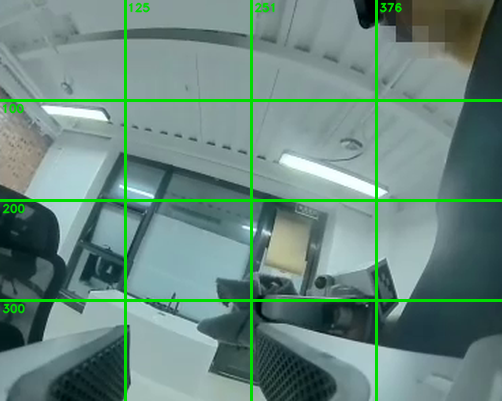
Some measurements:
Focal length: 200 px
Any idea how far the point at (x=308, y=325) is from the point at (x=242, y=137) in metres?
2.79 m.

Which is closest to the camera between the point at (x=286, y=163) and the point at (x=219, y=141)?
The point at (x=286, y=163).

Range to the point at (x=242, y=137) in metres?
2.80 m.

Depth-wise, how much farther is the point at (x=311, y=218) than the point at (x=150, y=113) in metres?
0.76 m.

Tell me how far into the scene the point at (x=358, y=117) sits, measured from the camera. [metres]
2.07 m.

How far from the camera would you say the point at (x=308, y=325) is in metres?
0.18 m.

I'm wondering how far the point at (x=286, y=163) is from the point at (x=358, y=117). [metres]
0.89 m.

